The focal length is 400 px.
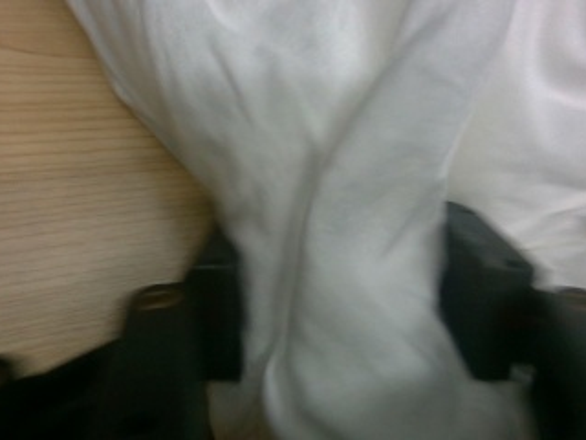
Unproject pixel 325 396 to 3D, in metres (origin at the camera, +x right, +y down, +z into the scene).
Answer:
(0.006, 0.035, 0.079)

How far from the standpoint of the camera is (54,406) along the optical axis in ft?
0.198

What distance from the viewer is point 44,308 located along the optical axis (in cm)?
9.6

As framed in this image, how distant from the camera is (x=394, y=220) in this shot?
0.294 ft

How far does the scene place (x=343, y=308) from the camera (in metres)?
0.084

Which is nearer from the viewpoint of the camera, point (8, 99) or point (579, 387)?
point (579, 387)

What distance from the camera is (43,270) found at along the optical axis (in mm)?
100

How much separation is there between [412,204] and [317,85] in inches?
1.49

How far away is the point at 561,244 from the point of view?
135 mm

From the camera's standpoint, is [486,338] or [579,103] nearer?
[486,338]

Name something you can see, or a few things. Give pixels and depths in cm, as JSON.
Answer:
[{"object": "white fabric", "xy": [361, 184], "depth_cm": 9.0}]

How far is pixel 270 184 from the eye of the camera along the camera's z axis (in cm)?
9.5

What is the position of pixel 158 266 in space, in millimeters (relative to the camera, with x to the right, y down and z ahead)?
(-35, 12, 106)

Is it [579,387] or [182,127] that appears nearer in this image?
[579,387]

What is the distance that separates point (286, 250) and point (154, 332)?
36 millimetres

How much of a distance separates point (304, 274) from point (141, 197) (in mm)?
55

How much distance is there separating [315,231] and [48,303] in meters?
0.067

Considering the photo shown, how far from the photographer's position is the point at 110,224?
108 mm
